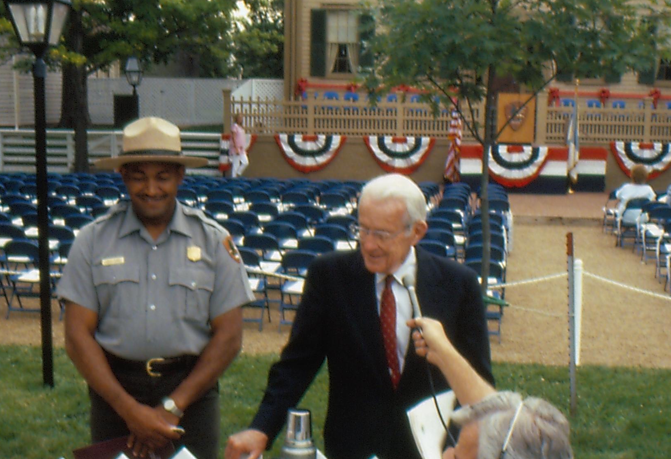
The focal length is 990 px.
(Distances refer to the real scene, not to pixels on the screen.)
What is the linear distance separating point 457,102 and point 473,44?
1592 mm

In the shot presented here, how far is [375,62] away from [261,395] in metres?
8.10

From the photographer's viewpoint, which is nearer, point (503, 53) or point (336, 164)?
point (503, 53)

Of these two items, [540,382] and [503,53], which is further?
[503,53]

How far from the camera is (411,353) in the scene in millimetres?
3634

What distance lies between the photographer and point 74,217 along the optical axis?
14359mm

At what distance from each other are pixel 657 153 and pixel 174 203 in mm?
25515

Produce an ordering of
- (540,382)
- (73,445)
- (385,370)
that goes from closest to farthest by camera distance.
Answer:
(385,370) < (73,445) < (540,382)

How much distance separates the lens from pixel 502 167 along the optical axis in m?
27.0

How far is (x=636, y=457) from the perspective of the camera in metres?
6.25

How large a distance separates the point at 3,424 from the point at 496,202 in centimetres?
1224

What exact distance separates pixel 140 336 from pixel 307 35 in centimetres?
2697

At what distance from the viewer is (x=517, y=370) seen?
8.62 meters

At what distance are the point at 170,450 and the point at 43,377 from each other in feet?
14.2

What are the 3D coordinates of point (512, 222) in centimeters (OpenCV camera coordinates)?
(348, -13, 1949)

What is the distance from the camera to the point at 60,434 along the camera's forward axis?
21.9 feet

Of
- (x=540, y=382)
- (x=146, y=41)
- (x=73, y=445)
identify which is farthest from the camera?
(x=146, y=41)

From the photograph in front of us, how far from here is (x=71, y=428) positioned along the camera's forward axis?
268 inches

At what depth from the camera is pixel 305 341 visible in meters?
3.78

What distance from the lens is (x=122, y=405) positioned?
3920mm

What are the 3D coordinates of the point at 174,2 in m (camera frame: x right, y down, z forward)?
(-4.14, -5.84, 26.38)

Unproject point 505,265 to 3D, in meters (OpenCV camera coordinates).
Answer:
(2.47, 0.52, 14.33)

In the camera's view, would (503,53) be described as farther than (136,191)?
Yes
